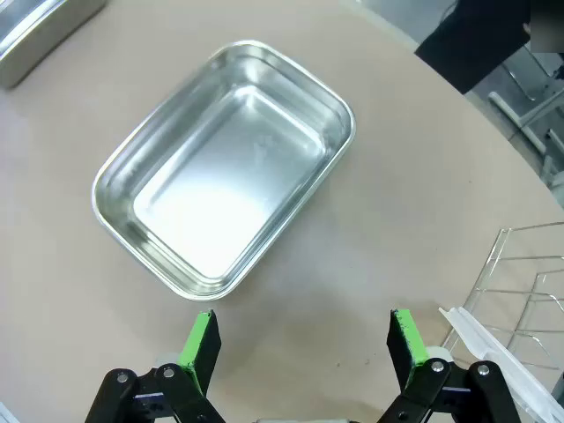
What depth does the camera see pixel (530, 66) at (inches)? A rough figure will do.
58 inches
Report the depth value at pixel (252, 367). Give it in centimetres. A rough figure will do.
24 centimetres
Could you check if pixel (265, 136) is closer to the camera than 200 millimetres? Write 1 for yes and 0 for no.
0
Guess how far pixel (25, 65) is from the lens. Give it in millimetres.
246 millimetres
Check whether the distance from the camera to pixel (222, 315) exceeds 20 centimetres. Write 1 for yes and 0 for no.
1
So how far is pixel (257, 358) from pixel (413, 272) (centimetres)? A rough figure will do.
16 centimetres
